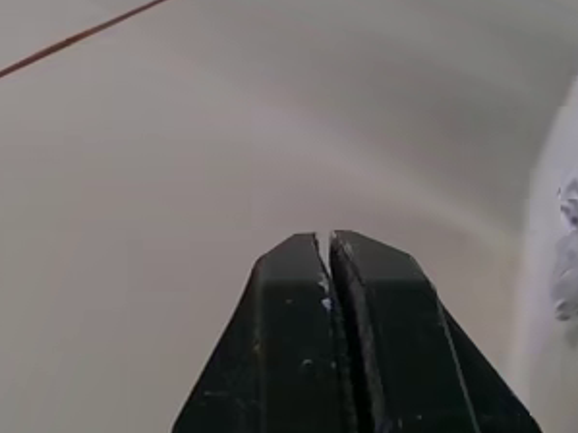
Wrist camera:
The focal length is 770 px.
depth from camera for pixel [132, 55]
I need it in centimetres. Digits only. 25.4
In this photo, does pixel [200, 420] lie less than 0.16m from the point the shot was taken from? Yes
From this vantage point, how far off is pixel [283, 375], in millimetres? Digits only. 66
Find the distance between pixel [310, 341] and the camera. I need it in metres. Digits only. 0.070
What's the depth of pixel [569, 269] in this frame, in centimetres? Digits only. 14.7
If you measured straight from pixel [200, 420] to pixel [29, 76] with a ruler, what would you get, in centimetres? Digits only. 18.9
